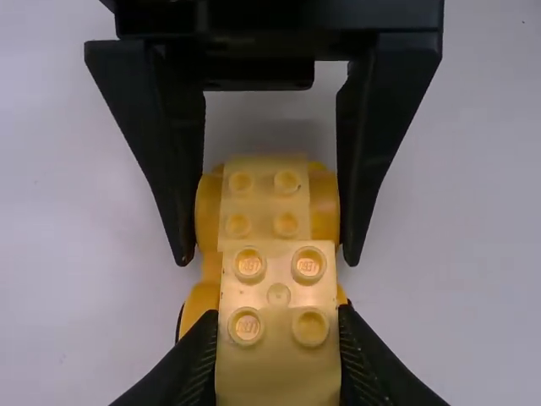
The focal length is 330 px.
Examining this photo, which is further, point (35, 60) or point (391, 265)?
point (35, 60)

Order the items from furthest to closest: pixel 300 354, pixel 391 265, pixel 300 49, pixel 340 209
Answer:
pixel 391 265
pixel 340 209
pixel 300 49
pixel 300 354

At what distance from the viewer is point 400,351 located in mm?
131

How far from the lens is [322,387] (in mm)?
83

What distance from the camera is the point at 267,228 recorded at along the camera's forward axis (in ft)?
0.368

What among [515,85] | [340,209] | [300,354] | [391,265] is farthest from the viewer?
[515,85]

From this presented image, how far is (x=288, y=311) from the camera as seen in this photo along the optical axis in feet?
0.288

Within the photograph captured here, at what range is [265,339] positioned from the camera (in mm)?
84

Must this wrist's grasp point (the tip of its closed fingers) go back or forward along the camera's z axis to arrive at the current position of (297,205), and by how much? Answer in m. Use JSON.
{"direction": "forward", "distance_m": 0.021}

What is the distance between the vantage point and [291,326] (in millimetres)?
86

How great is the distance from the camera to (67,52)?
211 mm

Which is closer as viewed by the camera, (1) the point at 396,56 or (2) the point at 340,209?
(1) the point at 396,56

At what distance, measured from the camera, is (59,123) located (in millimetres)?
185

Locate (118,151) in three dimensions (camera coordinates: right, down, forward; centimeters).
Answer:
(-8.5, -2.9, 17.6)

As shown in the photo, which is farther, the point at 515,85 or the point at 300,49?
the point at 515,85

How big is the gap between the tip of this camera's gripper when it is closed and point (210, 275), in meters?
0.040

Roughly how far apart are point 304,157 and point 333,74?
0.095 m

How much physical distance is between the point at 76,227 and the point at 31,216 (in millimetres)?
25

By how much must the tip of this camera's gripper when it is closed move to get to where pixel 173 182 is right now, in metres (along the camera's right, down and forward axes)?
(-0.036, -0.043, 0.017)

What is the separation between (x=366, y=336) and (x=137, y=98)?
9.0 centimetres

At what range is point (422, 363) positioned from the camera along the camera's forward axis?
129mm

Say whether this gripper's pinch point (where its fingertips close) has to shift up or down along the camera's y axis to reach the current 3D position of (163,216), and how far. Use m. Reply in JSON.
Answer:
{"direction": "up", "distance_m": 0.031}

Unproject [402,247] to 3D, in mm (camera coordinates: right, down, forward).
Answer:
(57, 19, 150)

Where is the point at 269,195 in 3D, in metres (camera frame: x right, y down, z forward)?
(-0.003, -0.004, 0.117)

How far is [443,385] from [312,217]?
8.2cm

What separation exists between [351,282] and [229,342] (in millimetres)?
74

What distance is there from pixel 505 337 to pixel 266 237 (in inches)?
4.21
